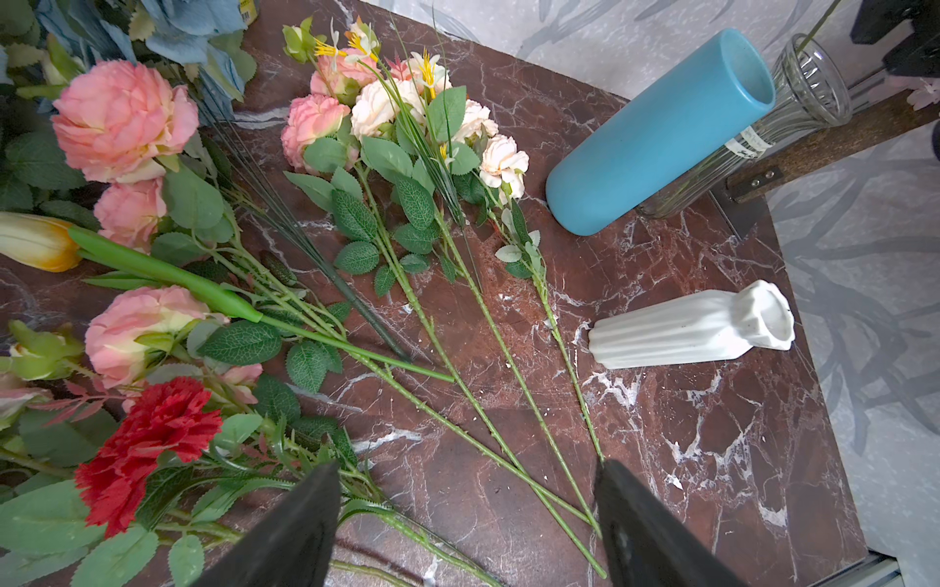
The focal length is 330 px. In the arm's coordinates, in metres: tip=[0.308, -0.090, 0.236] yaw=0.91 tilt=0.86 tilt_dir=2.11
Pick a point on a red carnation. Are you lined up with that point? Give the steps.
Red carnation: pixel (147, 441)
Where the gripper would land, going straight down: (369, 429)
Offset right in the image ~ -0.119 m
Offset up in the image ~ 0.004 m
Image right, in the arm's axes = (cos(yaw), sin(yaw)) = (cos(0.91), sin(0.91)) = (0.614, 0.790)
Image up, in the arm's axes = (-sin(yaw), cos(yaw)) = (-0.790, 0.614)
Move = offset right * image right + offset up * image up = -0.119 * (0.614, 0.790) + 0.004 * (-0.790, 0.614) = (-0.076, -0.092) m
Target = tip + move = (0.308, -0.090) + (-0.076, -0.092) = (0.232, -0.182) m
Length of the move = sqrt((-0.076)**2 + (-0.092)**2) = 0.119 m
Lined up (within 0.02 m)? 0.119 >= 0.02, so no
